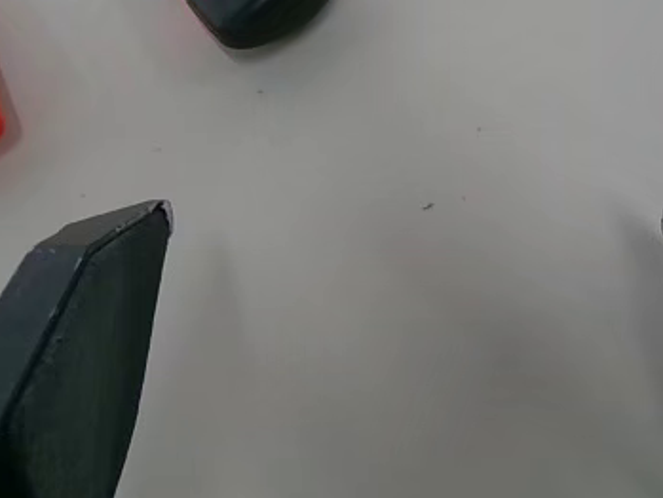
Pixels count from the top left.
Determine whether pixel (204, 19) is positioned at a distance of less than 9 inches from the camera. yes
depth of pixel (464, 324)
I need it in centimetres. around 11.2 centimetres
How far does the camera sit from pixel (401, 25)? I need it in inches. around 5.5 inches
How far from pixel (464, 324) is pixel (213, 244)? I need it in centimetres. around 4.4 centimetres
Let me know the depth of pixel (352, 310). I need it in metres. around 0.116 metres
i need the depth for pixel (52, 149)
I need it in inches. around 5.7 inches
